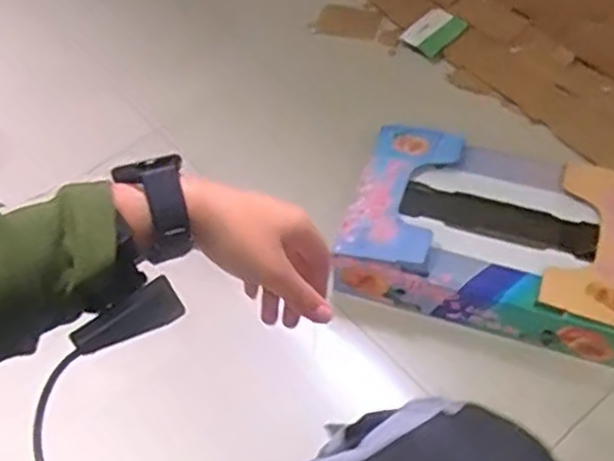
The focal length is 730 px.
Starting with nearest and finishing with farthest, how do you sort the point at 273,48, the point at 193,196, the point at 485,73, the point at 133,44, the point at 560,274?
the point at 193,196 < the point at 560,274 < the point at 485,73 < the point at 273,48 < the point at 133,44

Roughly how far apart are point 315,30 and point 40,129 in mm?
567

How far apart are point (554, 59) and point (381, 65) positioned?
11.75 inches

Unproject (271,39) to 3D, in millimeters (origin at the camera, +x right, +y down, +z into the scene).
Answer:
(-69, -368, 1427)

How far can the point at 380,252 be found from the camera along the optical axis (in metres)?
0.972

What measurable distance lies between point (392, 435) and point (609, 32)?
1.066 metres

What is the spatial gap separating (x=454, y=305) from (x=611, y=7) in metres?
0.623

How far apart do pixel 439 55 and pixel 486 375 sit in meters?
0.584

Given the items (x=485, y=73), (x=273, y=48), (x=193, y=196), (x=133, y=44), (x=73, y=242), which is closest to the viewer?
(x=73, y=242)

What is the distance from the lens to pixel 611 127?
121.7 cm

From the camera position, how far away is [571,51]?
4.353 feet

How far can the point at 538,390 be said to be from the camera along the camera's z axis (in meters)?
0.967

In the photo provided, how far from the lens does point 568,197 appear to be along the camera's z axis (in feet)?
3.376

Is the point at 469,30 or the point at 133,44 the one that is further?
the point at 133,44

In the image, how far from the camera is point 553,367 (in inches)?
38.56

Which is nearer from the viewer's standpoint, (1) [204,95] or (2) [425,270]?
(2) [425,270]

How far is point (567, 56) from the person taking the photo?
4.254 feet

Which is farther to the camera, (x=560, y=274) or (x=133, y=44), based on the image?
(x=133, y=44)

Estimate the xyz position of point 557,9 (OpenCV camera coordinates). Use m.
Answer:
(0.440, -0.386, 1.320)

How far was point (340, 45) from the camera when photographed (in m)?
1.369

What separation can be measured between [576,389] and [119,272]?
2.362ft

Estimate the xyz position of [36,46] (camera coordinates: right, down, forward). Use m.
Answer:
(-0.546, -0.370, 1.480)

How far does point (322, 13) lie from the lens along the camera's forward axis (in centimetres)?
136.8
